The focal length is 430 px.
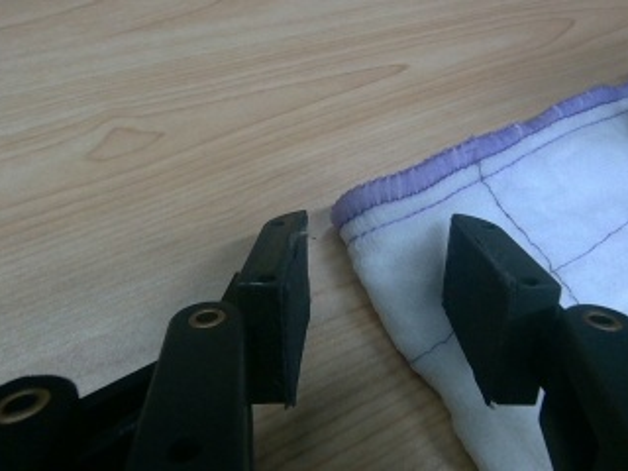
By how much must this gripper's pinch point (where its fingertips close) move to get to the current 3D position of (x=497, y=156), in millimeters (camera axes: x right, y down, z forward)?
(38, -31, 11)

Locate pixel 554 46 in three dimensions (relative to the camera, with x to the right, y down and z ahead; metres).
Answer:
(0.105, -0.083, 0.179)

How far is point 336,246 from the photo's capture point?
0.352ft

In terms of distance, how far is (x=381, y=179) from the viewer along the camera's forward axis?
10.7cm

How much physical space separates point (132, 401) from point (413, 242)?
0.215ft

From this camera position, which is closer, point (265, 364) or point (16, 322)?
point (265, 364)

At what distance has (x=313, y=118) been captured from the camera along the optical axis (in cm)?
14.1

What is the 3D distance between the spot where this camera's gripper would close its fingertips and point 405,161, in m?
0.04

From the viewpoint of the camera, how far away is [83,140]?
12.7 centimetres

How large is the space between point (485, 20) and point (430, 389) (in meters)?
0.16

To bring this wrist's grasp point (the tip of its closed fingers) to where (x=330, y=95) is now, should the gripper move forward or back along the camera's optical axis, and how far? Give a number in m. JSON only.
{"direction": "forward", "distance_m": 0.035}

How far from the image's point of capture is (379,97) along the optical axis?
0.492ft

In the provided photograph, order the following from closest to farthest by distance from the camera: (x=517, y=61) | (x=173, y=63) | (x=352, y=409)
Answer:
(x=352, y=409), (x=173, y=63), (x=517, y=61)

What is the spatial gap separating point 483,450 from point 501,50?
0.16 metres

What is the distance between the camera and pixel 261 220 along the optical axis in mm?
120

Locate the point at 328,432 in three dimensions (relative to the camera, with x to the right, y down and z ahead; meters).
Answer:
(0.003, 0.044, 0.094)

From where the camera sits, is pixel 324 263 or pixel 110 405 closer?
pixel 110 405

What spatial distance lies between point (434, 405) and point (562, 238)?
2.17 inches

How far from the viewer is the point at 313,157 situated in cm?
13.3

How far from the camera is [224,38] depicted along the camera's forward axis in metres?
0.16

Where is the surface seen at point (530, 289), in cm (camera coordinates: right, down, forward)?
(3.4, 0.9, 6.5)

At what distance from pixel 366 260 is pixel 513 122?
9.3cm

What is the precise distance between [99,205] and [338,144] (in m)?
0.07

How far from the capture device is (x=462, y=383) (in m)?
0.09

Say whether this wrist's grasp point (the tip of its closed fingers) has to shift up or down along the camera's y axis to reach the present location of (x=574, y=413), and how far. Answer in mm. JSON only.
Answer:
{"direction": "down", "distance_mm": 18}

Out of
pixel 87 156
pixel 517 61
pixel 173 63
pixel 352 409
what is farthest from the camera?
pixel 517 61

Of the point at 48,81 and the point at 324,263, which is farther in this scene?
the point at 48,81
